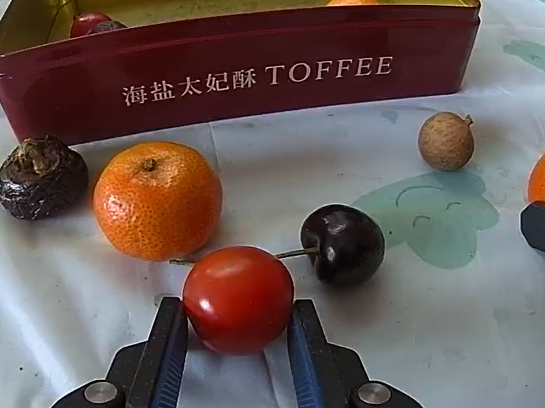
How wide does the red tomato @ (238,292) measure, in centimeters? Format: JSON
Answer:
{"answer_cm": 2.9}
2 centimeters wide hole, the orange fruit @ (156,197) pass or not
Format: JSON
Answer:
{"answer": false}
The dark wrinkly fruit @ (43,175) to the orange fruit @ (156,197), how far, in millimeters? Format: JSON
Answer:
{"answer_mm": 51}
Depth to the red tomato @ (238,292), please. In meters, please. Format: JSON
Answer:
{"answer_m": 0.108}
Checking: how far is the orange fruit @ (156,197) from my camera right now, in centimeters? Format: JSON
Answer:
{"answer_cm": 12.8}
